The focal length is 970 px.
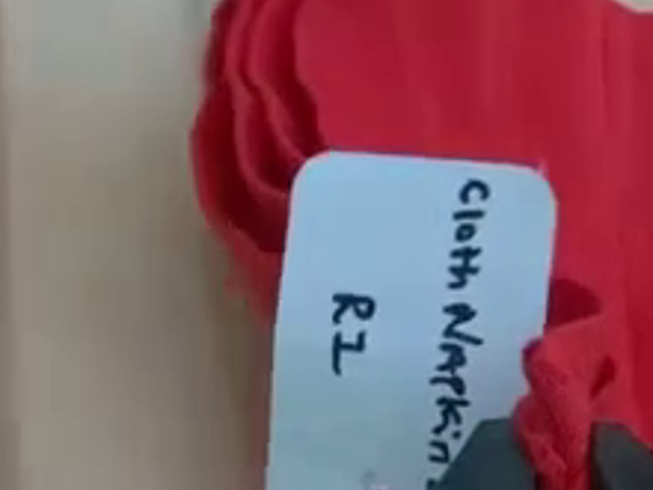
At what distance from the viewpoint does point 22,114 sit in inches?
8.92

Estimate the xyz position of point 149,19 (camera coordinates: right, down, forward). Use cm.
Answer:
(-4.2, -5.6, 25.1)

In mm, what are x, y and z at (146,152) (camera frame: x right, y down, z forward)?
(-39, -20, 226)

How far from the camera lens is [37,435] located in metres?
0.182

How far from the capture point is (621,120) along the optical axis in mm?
249

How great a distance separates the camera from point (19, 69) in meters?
0.234

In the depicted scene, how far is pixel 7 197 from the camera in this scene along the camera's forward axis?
213 mm

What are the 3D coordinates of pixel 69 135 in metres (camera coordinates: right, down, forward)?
(-0.055, -0.024, 0.225)

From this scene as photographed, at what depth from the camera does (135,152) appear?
225mm

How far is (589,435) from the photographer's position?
9.7 centimetres

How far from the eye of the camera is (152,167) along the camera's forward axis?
22.3cm

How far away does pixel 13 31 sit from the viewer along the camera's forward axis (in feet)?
0.792
